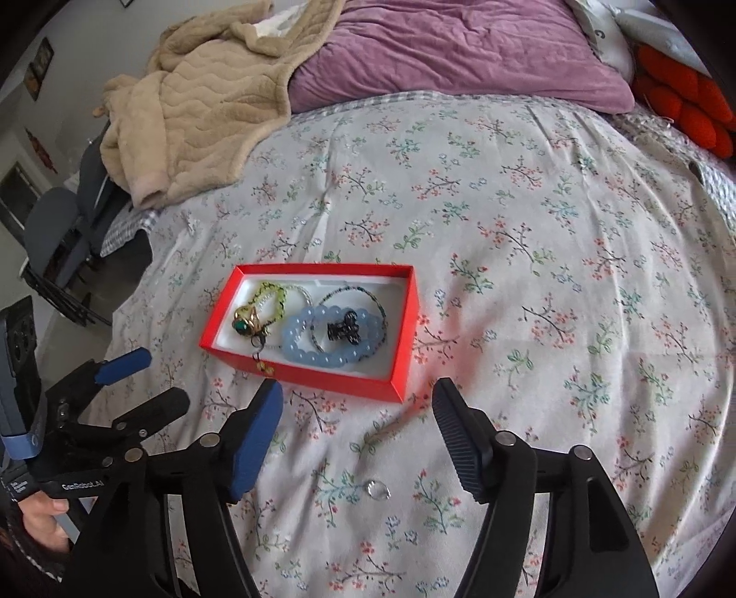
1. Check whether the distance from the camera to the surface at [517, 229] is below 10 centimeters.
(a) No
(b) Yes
a
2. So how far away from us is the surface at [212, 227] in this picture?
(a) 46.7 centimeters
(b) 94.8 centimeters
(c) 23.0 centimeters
a
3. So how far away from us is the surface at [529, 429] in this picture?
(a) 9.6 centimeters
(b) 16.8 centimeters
b
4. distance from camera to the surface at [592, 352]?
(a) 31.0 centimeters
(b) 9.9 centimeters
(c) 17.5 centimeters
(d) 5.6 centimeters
c
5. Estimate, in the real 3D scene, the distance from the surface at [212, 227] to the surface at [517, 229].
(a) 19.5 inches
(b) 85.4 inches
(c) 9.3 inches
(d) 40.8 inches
a
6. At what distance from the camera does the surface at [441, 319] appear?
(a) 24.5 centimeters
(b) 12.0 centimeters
a
